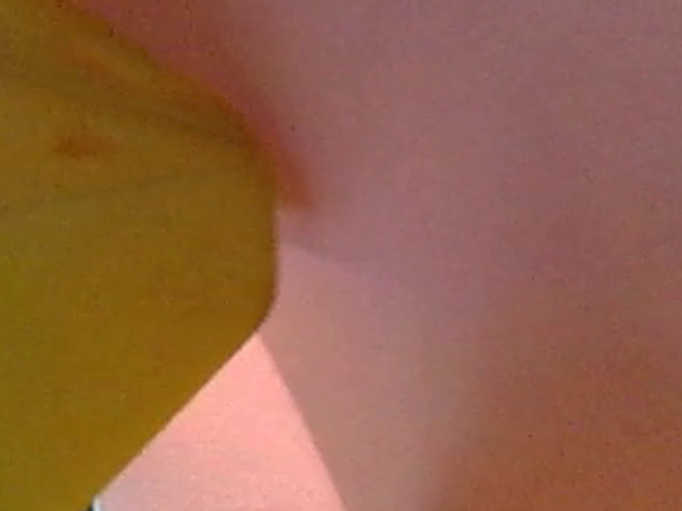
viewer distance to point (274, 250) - 7.5 centimeters
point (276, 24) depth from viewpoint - 8.7 centimeters
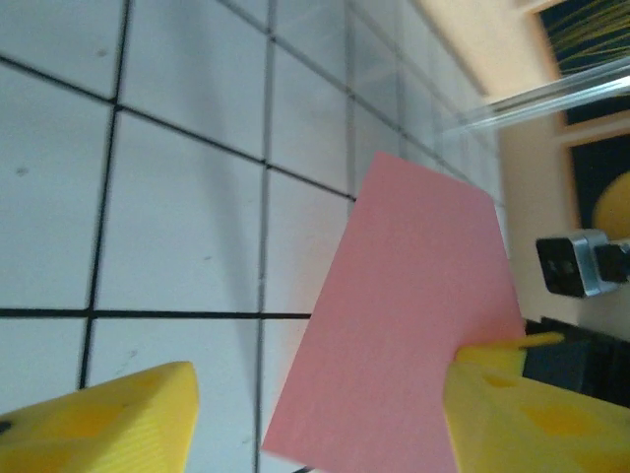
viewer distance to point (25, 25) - 16.3 centimeters
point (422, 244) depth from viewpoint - 25.1 centimeters
